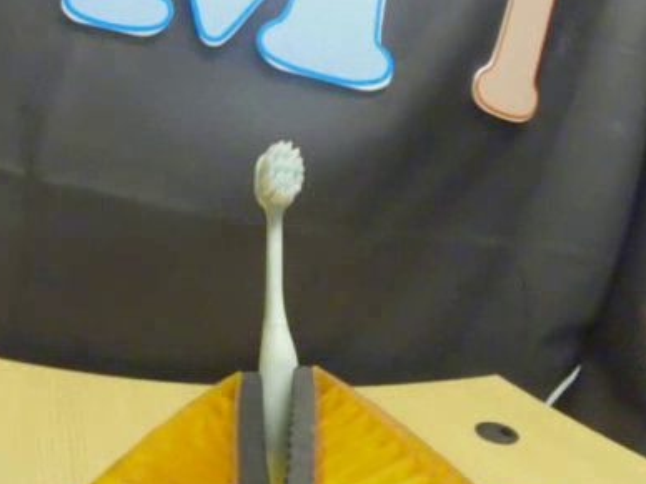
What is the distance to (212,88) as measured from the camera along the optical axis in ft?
2.020

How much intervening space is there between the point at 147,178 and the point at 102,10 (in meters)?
0.242

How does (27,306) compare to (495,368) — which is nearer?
(27,306)

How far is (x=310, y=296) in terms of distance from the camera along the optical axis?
76.3 centimetres

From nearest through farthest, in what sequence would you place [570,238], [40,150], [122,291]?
[40,150], [122,291], [570,238]

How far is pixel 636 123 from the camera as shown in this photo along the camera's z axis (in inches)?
36.78

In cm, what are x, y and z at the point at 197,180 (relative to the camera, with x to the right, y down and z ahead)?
(-15.6, -8.4, 64.4)

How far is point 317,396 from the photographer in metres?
0.130

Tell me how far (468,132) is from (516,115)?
0.380 feet

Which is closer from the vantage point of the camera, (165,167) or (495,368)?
(165,167)

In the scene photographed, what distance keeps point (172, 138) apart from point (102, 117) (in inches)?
3.59

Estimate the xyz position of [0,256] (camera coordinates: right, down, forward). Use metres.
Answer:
(-0.389, 0.039, 0.569)

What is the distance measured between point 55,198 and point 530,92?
757mm

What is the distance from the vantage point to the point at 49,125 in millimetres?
550

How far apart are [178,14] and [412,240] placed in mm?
497

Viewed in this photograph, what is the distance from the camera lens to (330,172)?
713mm

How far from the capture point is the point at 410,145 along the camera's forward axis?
753 mm

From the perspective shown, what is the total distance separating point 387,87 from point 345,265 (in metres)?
0.294

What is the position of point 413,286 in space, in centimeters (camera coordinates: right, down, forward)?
(14.3, 8.4, 83.6)

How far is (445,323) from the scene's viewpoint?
0.892 metres

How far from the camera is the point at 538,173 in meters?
0.881

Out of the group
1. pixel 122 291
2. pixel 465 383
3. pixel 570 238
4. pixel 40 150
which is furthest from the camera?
pixel 570 238

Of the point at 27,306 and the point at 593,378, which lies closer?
the point at 27,306
